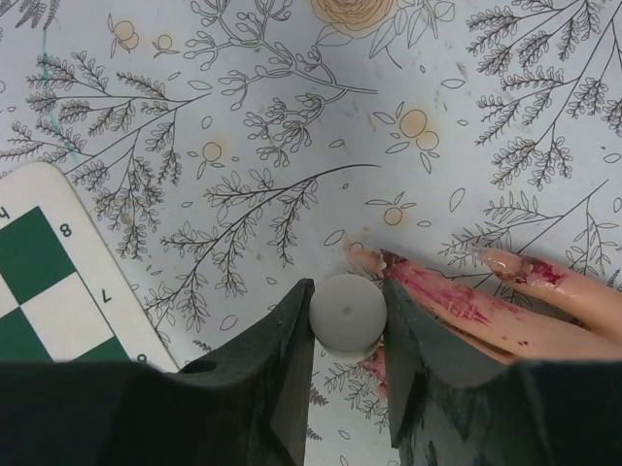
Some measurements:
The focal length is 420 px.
I'd like the distance from the camera to point 331,428.
Answer:
20.3cm
In this picture, how far from the camera is point 183,202?
Answer:
20.6cm
I'm checking: point 139,316 further than 40cm from the camera? Write 1 for yes and 0 for no.
Answer:
0
Kindly provide the distance between point 183,202 and point 562,29.
Answer:
18.6cm
